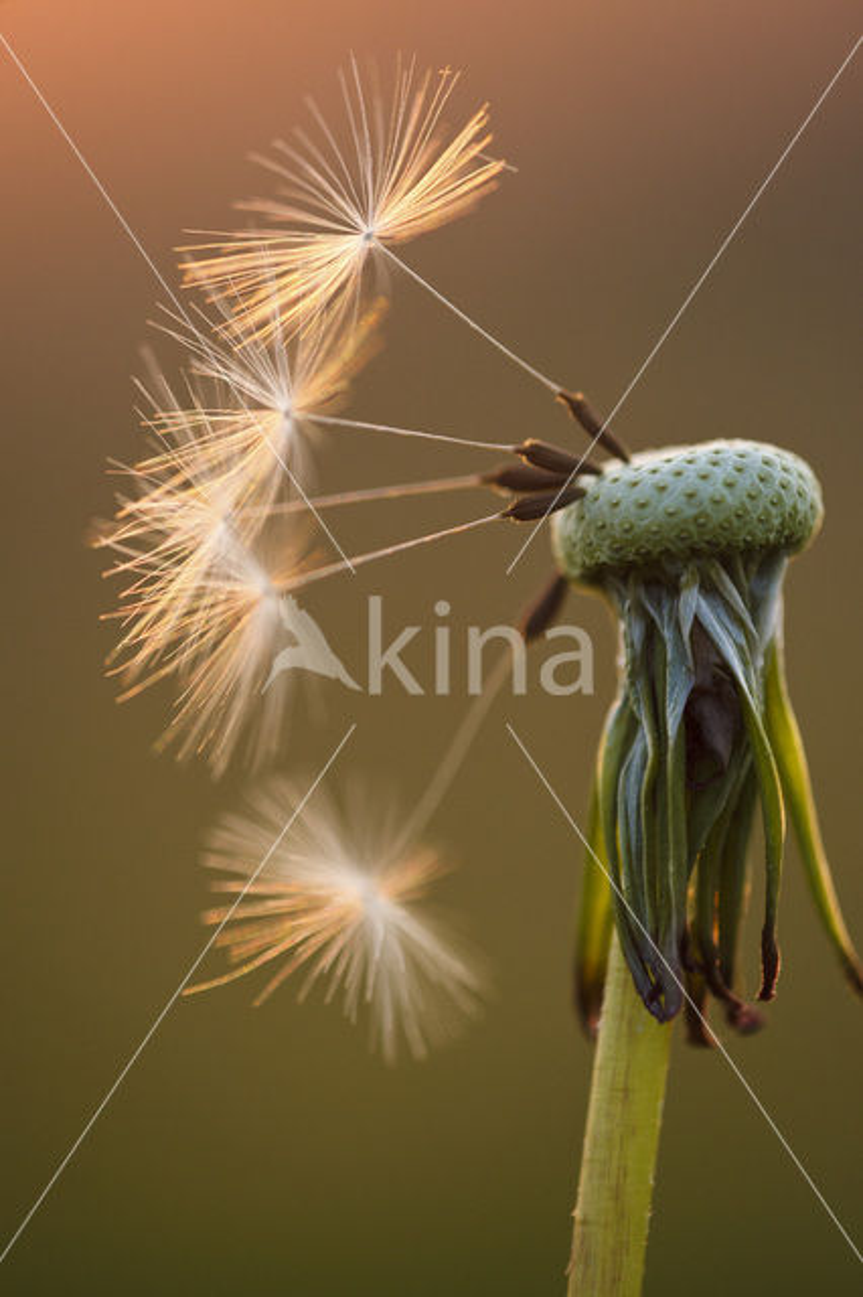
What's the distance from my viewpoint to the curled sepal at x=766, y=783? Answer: 2.3in
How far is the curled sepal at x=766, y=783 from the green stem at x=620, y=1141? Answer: 0.5in
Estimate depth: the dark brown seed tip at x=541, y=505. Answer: 2.4in
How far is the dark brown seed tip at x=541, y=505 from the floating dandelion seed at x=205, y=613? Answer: 0.6in
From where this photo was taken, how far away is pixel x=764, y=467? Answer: 2.3in
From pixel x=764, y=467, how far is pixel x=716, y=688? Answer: 0.3in
